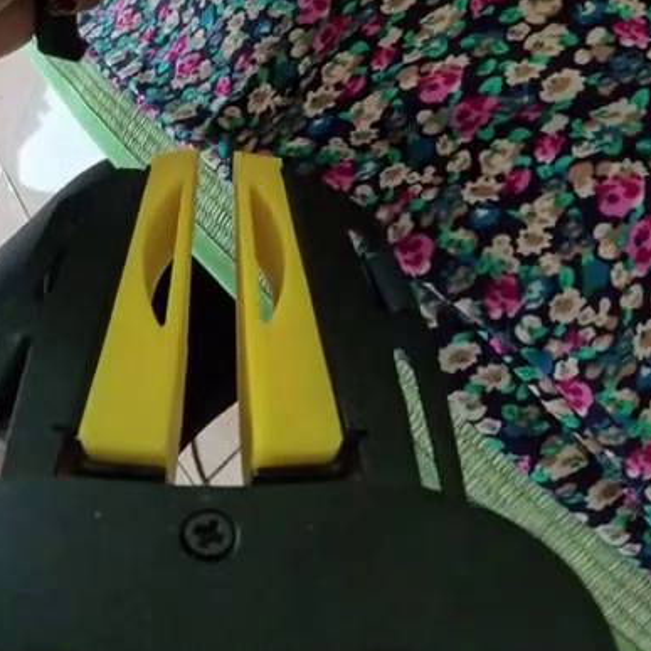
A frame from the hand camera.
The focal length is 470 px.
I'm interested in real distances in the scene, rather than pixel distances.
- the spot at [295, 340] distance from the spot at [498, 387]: 13.2cm
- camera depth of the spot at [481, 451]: 19.6cm
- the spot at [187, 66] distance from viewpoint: 23.5cm
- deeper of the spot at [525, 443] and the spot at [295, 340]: the spot at [525, 443]
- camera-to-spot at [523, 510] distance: 19.6cm
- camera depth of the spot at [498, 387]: 18.7cm
